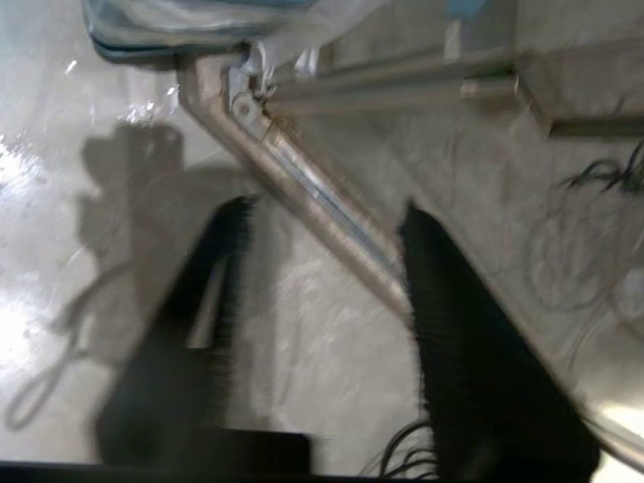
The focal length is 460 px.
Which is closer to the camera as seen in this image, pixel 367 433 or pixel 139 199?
pixel 139 199

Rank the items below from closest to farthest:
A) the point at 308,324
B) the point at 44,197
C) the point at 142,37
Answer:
1. the point at 142,37
2. the point at 44,197
3. the point at 308,324

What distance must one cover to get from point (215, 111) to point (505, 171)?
0.343m

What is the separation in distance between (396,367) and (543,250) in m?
0.235

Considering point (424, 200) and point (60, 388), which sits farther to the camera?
point (424, 200)

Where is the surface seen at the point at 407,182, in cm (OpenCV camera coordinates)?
(8.0, -5.7, 44.5)

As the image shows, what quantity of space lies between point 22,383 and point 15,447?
0.182 ft

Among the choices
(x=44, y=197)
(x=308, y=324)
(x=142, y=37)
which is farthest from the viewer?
(x=308, y=324)

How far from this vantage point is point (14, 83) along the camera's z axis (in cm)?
28.7

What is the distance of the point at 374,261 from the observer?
1.384 feet

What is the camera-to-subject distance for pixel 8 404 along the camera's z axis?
0.330m

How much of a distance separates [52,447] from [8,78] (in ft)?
0.936

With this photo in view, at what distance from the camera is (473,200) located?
19.90 inches

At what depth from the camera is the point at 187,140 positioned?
35.4 cm

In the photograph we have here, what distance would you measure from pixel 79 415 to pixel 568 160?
1.927 ft

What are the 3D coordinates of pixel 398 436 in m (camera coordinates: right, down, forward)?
(0.088, 0.229, 0.551)

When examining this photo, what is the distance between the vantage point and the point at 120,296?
0.353m

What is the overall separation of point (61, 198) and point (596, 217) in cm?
61.5

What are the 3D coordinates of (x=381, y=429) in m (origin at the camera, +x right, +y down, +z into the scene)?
(0.067, 0.214, 0.534)

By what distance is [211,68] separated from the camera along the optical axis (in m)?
0.305

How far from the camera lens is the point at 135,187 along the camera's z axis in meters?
0.342

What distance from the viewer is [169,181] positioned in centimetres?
35.3
